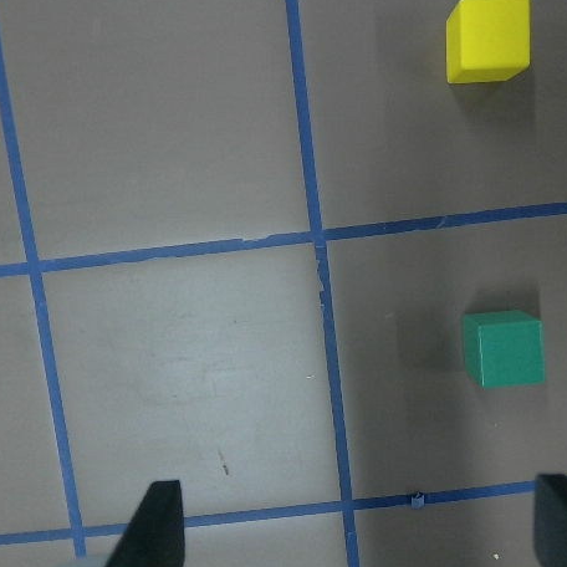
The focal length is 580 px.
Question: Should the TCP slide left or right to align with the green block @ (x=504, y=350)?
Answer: Right

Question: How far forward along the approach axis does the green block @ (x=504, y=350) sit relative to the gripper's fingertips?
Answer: 0.279 metres

